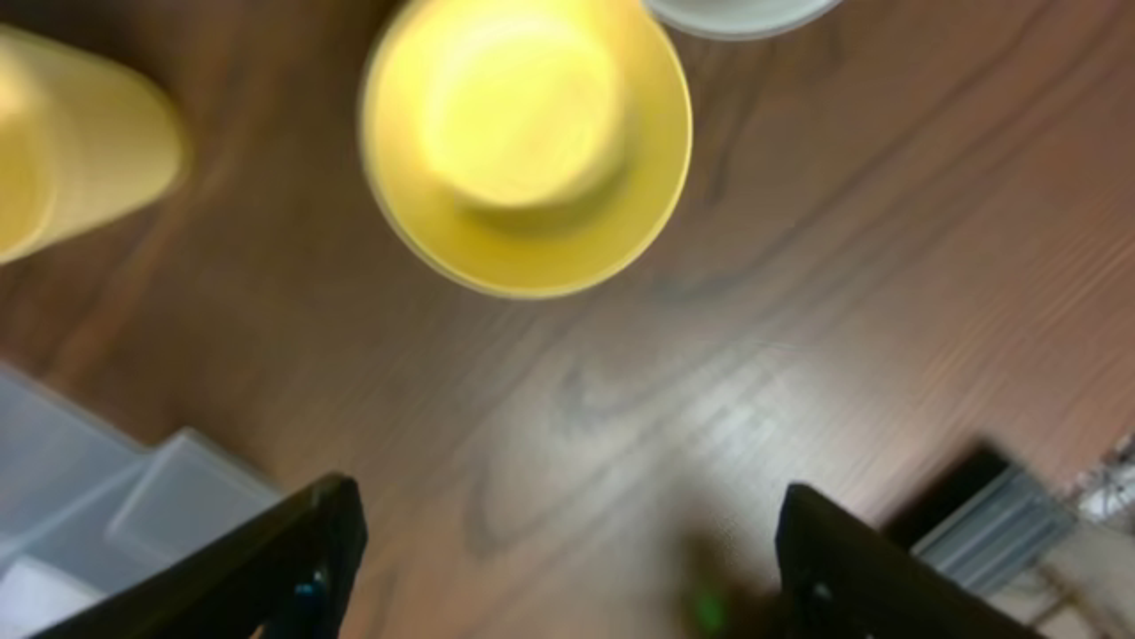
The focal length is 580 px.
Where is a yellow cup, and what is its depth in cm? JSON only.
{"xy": [525, 126], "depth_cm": 24.8}
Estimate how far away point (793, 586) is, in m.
0.088
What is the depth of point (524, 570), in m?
0.323
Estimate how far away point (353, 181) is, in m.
0.254
